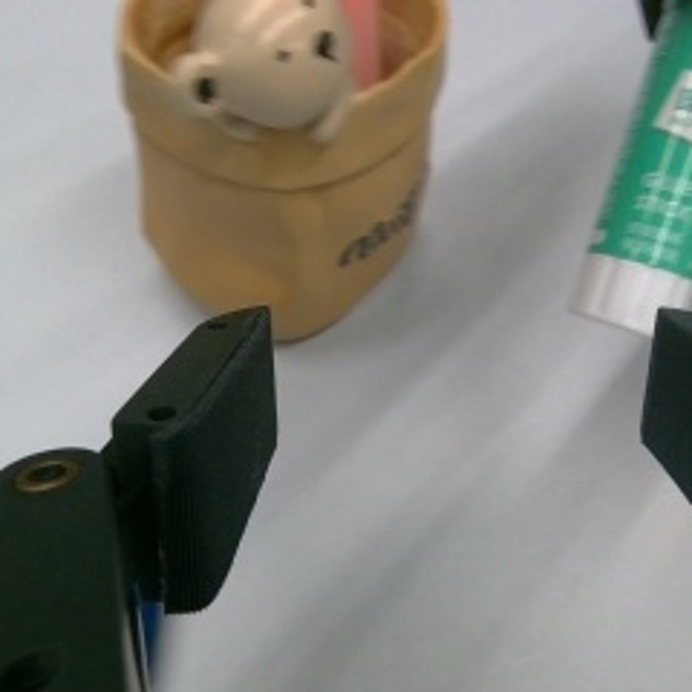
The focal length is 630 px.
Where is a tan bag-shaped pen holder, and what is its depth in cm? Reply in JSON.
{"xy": [281, 214], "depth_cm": 14.2}
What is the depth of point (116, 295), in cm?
18.8
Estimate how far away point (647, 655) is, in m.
0.154
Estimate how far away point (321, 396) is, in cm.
17.9
